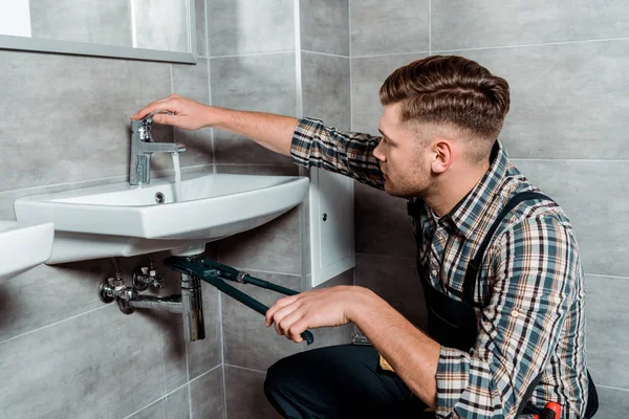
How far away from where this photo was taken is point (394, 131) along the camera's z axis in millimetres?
1352

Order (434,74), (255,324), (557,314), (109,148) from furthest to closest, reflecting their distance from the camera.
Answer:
(255,324), (109,148), (434,74), (557,314)

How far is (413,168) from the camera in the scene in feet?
4.48

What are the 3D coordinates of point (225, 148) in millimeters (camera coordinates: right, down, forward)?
(-271, -187, 1963)

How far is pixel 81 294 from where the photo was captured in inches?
62.2

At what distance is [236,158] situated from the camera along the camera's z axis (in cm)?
195

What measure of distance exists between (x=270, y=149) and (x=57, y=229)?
637mm

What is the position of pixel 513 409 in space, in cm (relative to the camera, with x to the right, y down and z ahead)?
(33, 33, 107)

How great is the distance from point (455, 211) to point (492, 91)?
25 centimetres

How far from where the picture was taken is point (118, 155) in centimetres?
167

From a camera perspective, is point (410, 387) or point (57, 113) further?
point (57, 113)

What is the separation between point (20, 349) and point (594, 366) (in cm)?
157

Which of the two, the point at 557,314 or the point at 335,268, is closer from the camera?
the point at 557,314

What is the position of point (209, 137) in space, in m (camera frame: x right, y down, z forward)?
(-0.32, -0.22, 1.97)

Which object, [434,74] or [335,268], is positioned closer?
[434,74]

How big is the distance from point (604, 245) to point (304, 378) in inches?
37.5

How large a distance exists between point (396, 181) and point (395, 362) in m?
0.44

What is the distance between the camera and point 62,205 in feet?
4.25

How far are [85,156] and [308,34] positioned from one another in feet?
2.35

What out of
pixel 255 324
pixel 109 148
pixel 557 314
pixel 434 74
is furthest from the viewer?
pixel 255 324

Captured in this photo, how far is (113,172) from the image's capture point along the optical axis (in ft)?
5.43

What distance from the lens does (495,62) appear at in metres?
1.92

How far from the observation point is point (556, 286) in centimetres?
110
